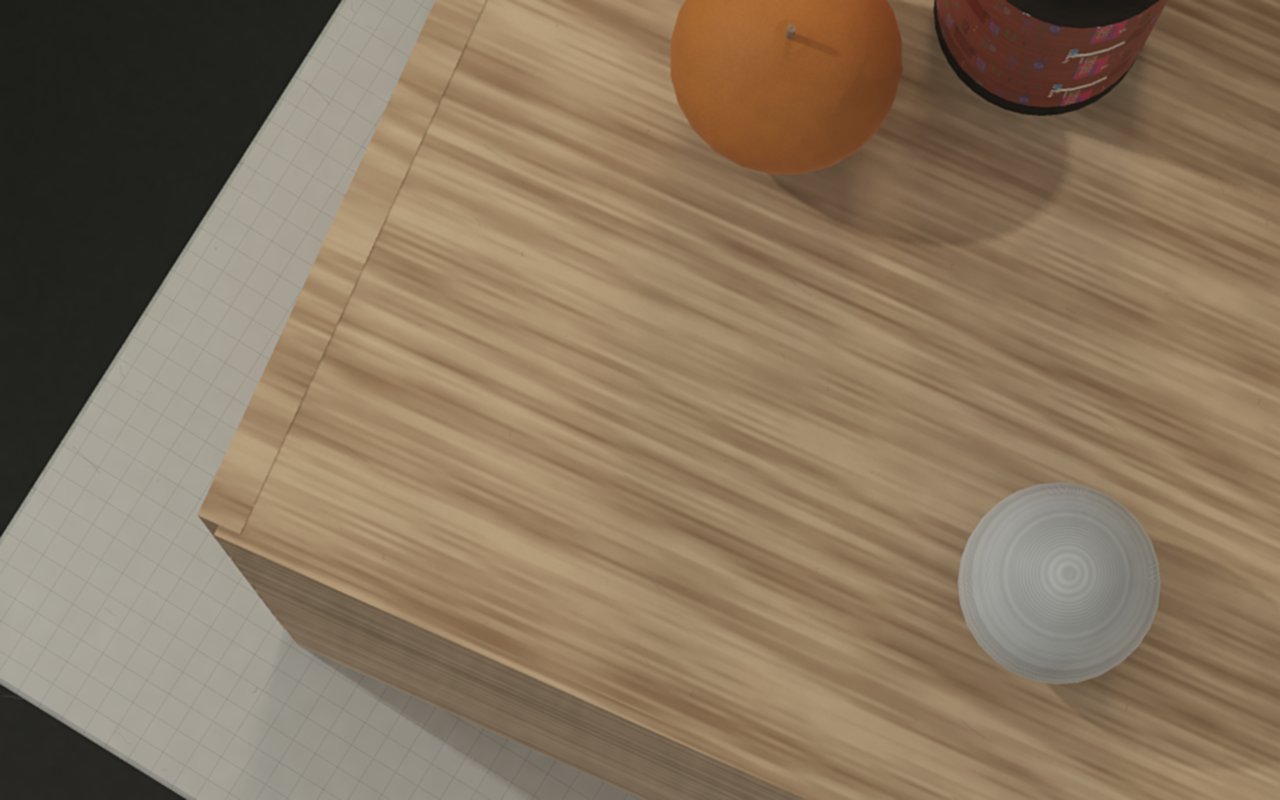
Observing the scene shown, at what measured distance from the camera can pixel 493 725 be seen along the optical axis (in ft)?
6.085

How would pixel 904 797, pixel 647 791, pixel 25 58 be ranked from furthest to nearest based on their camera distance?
pixel 25 58
pixel 647 791
pixel 904 797

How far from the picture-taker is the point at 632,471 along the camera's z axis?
1507 millimetres

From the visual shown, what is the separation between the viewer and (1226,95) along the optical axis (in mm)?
1525

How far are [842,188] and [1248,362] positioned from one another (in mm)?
140

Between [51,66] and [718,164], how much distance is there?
112.2 centimetres

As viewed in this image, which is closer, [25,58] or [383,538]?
[383,538]

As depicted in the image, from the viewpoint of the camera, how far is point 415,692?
6.134 feet

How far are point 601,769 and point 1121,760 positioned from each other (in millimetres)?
368

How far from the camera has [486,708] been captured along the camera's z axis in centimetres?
176.6

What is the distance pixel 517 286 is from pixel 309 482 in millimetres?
91

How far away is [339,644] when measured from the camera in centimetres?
178.1

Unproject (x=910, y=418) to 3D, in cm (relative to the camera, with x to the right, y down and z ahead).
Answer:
(8.6, 0.6, 151.0)

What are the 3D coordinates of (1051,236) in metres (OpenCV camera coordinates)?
(0.131, -0.052, 1.519)

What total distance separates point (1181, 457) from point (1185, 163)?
9.5cm

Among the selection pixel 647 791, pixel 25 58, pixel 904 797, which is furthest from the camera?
pixel 25 58

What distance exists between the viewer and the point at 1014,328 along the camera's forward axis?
1.515 m

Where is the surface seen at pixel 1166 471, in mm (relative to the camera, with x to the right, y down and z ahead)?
(167, 23, 1509)

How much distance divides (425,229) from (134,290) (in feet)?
3.510

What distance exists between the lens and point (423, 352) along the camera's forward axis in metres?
1.512

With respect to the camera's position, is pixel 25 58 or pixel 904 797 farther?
pixel 25 58

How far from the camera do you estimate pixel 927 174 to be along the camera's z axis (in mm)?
1521
